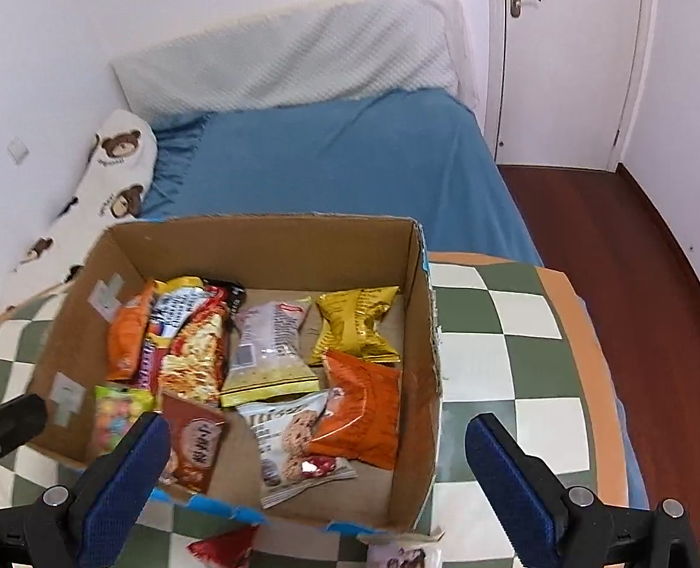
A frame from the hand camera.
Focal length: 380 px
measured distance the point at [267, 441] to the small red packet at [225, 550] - 4.4 inches
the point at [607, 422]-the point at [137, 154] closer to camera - The point at [607, 422]
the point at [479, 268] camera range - 18.4 inches
